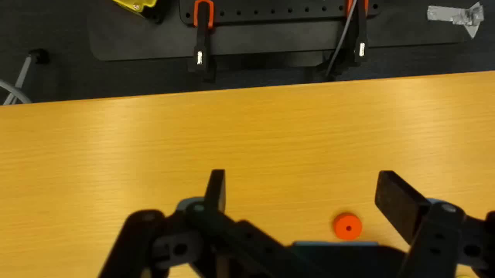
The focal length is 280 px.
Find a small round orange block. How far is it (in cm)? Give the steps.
Location: (348, 225)
Edge pixels: (333, 226), (362, 226)
Apparent size = 362 - 333 = 29 px
Physical size ~ 3.8 cm
Depth = focal length * physical size / apparent size = 280 * 3.8 / 29 = 36.7 cm
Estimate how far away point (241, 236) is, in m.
0.090
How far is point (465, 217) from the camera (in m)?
0.112
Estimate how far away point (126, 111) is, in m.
0.368
